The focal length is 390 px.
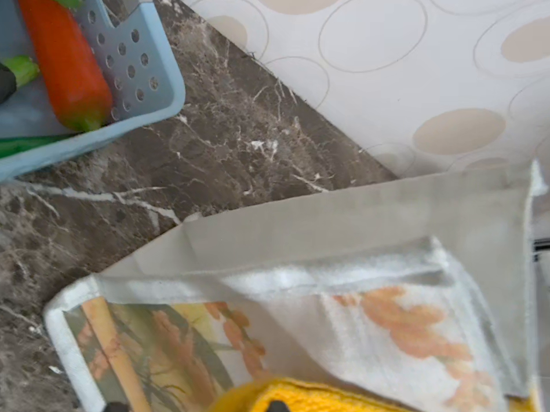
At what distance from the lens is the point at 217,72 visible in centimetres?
38.6

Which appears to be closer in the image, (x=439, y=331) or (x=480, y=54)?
(x=439, y=331)

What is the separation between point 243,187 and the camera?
382mm

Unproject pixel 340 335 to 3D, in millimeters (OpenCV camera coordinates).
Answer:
(18, 36, 121)

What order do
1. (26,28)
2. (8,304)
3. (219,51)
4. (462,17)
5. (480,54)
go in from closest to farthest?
(8,304) → (26,28) → (219,51) → (462,17) → (480,54)

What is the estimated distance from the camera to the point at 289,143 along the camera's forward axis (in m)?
0.456

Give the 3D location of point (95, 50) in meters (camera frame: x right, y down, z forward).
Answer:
(-0.124, -0.102, 0.250)

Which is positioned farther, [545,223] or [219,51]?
[545,223]

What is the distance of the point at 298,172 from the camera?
459 millimetres

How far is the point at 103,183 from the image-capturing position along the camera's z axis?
0.267m

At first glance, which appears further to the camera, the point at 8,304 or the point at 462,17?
the point at 462,17

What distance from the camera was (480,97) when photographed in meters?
0.527

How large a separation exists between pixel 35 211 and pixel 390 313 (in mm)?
216

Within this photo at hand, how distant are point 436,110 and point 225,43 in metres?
0.295

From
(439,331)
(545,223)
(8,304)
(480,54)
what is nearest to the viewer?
(439,331)

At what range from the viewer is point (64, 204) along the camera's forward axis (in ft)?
0.792

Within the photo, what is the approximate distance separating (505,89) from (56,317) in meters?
0.529

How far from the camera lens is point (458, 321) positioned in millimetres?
109

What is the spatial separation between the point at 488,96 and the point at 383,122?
116mm

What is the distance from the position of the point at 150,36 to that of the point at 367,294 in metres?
0.190

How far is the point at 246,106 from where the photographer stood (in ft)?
1.344

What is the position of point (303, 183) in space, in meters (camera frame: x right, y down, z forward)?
(0.029, -0.025, 0.463)

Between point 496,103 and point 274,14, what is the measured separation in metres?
0.302
